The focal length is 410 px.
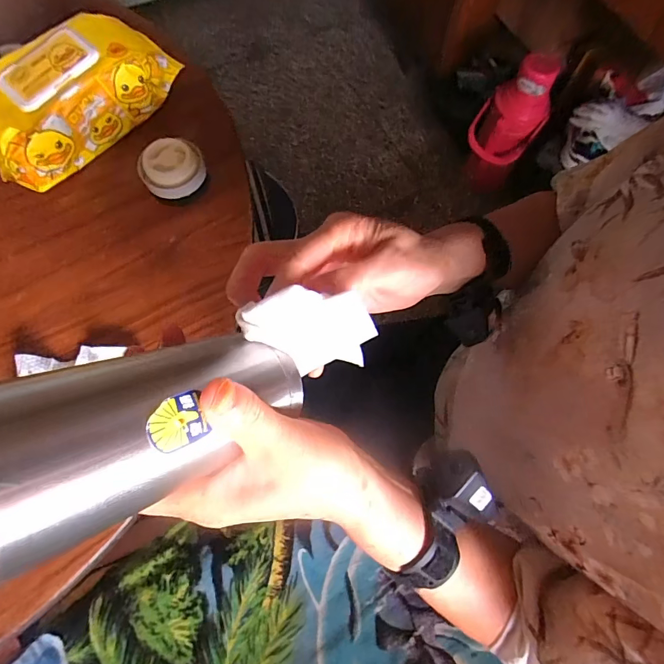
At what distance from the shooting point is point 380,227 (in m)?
0.257

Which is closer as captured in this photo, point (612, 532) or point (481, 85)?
point (612, 532)

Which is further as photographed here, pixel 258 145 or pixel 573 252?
pixel 258 145

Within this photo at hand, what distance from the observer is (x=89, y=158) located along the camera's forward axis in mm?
460

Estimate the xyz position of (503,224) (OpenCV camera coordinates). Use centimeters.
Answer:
(17.0, -10.7, 40.7)

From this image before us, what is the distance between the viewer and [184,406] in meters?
0.174

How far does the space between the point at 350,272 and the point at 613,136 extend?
110.0cm

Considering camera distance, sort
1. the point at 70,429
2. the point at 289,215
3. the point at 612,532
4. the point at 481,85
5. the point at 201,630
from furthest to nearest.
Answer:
the point at 481,85, the point at 289,215, the point at 201,630, the point at 612,532, the point at 70,429

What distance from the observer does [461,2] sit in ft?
3.748

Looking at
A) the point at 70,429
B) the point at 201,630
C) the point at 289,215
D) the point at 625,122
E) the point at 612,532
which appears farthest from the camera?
the point at 625,122

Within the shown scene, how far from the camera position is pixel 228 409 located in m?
0.174

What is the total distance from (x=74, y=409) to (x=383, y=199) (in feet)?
4.152

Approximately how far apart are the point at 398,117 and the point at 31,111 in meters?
1.331

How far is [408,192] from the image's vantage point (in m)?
1.325

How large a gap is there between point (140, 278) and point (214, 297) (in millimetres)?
79

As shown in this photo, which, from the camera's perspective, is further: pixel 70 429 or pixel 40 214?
pixel 40 214

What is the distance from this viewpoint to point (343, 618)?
0.568 meters

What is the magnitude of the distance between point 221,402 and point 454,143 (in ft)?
4.765

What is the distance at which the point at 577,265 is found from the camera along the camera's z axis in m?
0.304

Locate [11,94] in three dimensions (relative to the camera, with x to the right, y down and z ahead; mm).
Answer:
(-316, -235, 404)

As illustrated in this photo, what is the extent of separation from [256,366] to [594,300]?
0.239 m

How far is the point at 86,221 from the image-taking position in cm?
44.9

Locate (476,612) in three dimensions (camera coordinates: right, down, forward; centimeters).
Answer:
(10.5, 20.3, 29.7)
